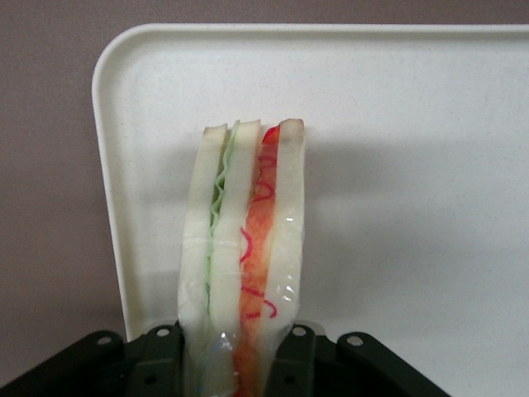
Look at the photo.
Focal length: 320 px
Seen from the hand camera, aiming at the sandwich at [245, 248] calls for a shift up.
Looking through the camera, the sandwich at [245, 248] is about 0.13 m away.
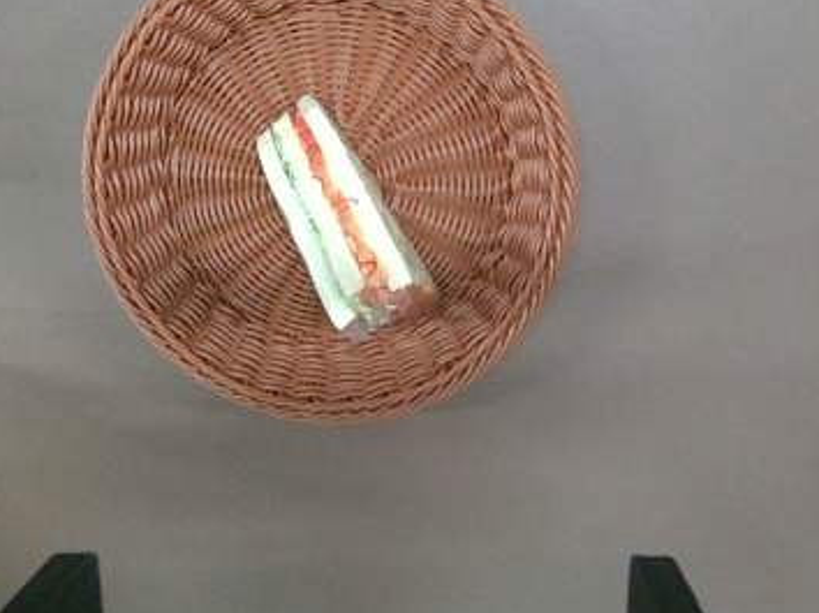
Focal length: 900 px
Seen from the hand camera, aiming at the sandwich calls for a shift up.
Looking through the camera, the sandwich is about 0.49 m away.
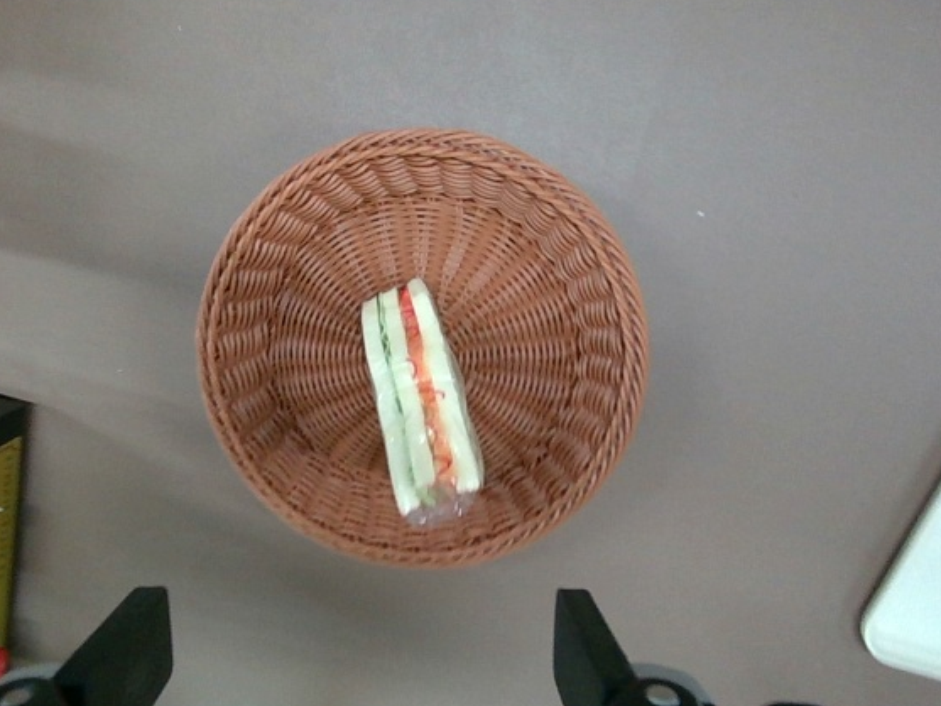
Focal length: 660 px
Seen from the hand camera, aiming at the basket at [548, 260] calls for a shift up.
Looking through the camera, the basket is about 0.45 m away.
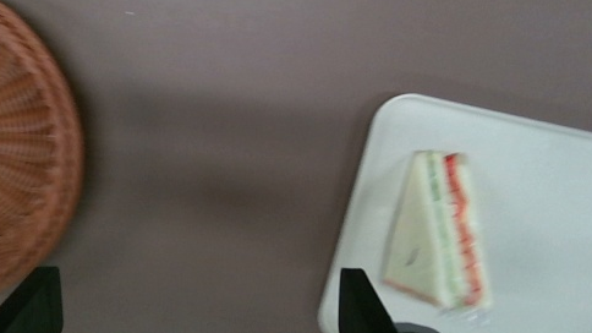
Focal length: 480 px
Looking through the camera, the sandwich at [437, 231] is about 0.40 m away.
